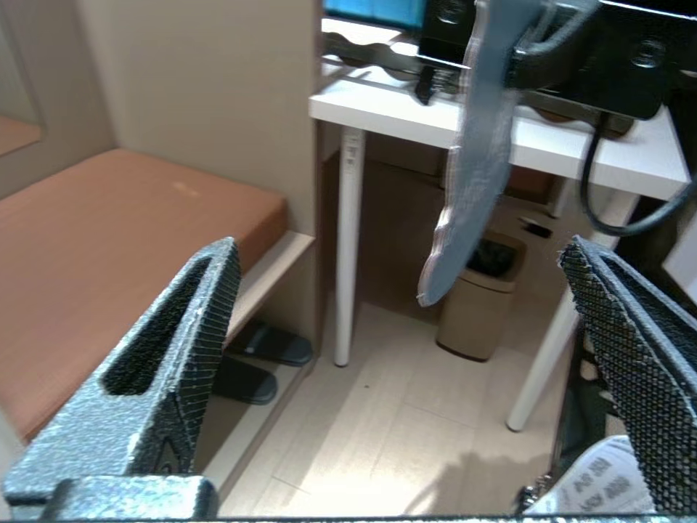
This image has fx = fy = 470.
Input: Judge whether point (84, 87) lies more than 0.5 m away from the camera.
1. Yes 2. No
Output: 1
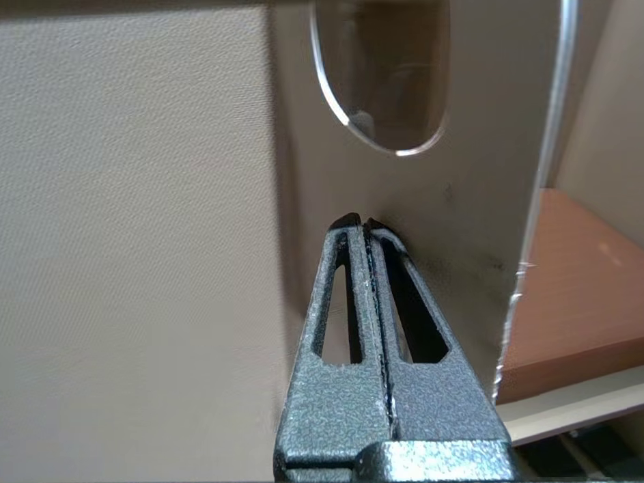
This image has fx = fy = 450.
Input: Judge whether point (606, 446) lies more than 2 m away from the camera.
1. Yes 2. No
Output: 2
